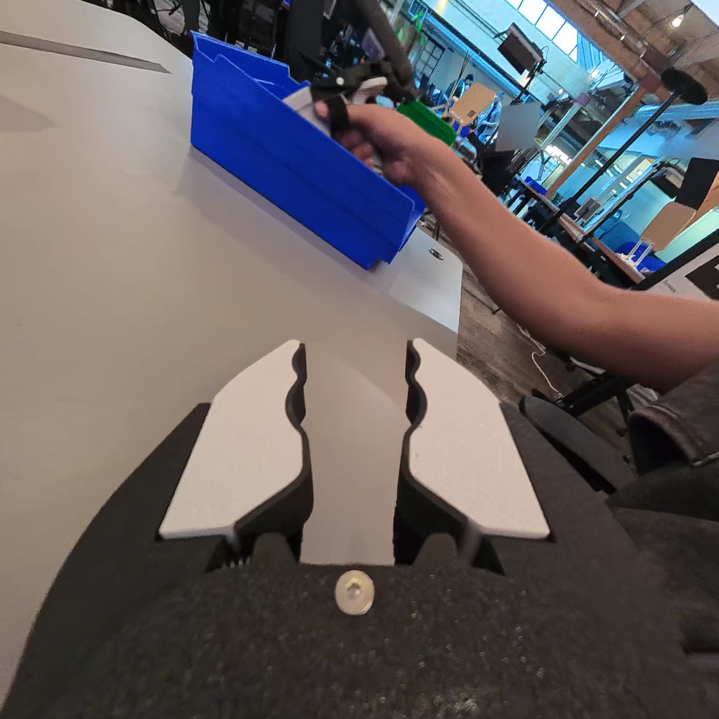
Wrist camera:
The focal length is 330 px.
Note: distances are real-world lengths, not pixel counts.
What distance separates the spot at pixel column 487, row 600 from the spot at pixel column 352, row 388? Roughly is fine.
23 centimeters
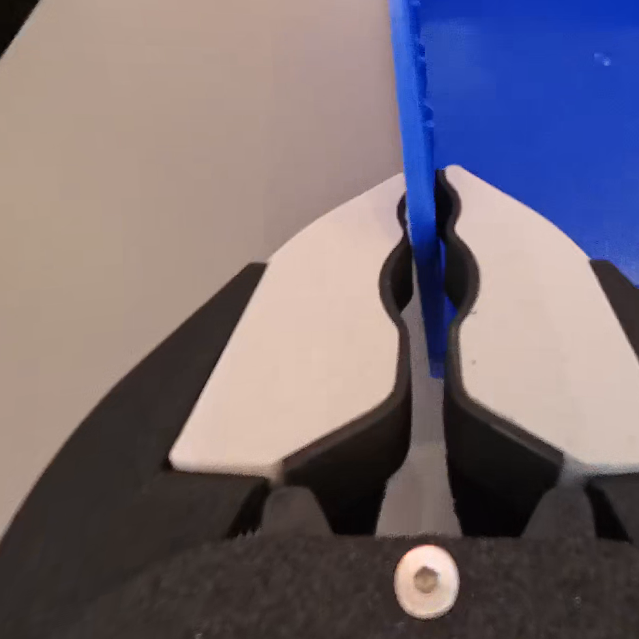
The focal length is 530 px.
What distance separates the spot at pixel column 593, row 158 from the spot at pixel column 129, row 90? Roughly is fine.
21 centimeters
